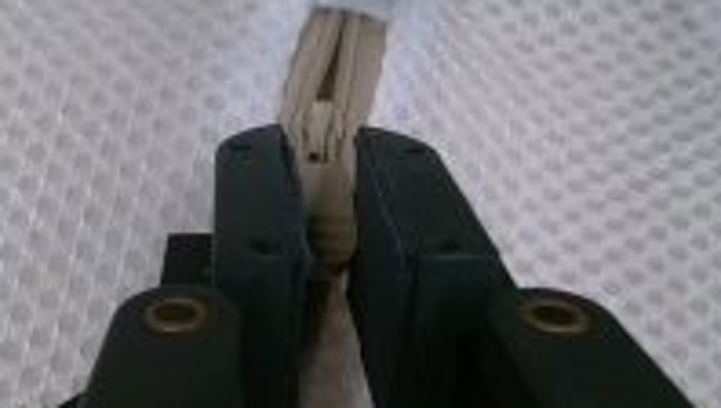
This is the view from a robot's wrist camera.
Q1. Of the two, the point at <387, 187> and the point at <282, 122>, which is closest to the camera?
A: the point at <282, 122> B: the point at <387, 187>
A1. B

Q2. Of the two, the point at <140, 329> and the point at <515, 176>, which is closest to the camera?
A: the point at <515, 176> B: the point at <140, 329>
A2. B

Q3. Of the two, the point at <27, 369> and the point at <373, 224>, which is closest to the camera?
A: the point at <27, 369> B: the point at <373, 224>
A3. B

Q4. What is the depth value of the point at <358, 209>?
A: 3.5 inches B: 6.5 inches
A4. A

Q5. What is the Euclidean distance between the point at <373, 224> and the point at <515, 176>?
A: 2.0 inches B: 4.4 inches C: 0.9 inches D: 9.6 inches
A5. A

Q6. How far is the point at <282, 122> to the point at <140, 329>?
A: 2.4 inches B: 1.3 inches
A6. A

